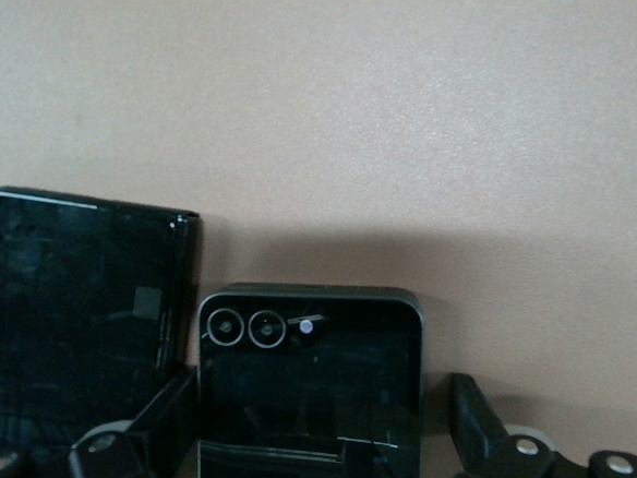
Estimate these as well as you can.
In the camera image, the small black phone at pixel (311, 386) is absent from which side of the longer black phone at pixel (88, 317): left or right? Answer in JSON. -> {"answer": "left"}
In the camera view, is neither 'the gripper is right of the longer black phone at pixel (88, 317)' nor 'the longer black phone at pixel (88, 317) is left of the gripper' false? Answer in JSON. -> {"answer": "yes"}
